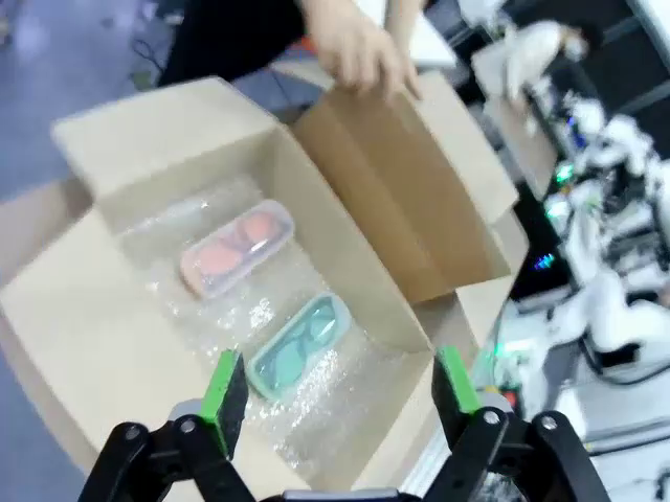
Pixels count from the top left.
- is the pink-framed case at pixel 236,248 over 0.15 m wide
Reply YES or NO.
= NO
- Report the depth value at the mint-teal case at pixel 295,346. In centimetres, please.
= 43.3
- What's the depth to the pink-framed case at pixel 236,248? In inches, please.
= 17.4
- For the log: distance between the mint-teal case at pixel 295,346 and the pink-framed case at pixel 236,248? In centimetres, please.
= 13.6
